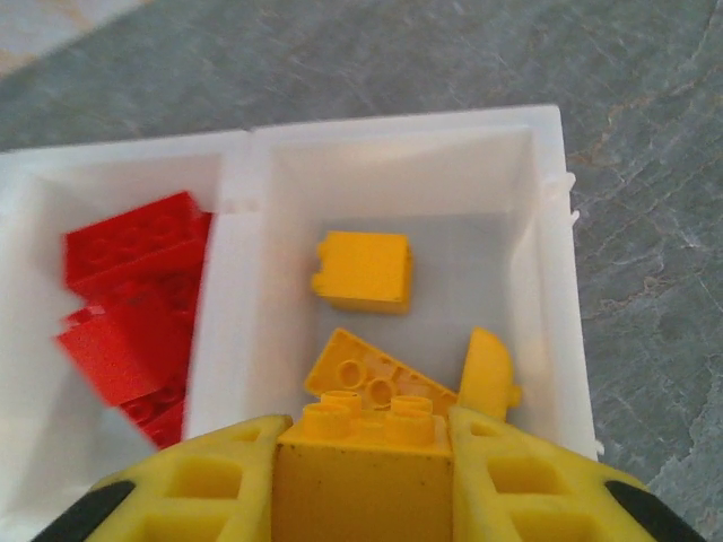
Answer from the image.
Operator: Is the distance from the camera to the point at 377,314 greater than the distance to the point at 503,436? (Y/N)
Robot: Y.
Operator: How far off is the point at 95,304 from the point at 329,211? [centimeters] Round it.
Robot: 11
Operator: Please tell me the depth of the yellow-orange brick seen at 362,480 as seen from the camera. [centimeters] Round it.
Robot: 7
Operator: Now determine: the point at 95,304 or the point at 141,245, which is farther from the camera?
Robot: point at 141,245
Operator: From the camera, how far is the point at 619,395? [centimeters] Round it.
Robot: 20
Operator: From where this photo was taken, how far away is the point at 602,237? [centimeters] Round it.
Robot: 22
